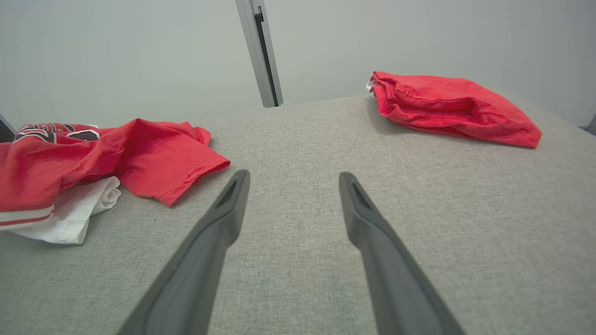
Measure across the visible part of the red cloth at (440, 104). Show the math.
Physical span ~ 15.7 cm
Edges: (374, 94), (529, 118)
Span in pixels = sqrt((529 - 374)**2 + (118 - 94)**2) = 157 px
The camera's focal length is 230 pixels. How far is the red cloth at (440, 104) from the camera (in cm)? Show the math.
Depth = focal length * physical span / span in pixels = 230 * 15.7 / 157 = 23.0 cm
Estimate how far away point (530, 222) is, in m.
0.155
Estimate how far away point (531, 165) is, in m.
0.196
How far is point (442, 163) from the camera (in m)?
0.212
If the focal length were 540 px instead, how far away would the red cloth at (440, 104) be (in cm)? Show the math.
Depth = focal length * physical span / span in pixels = 540 * 15.7 / 157 = 54.0 cm
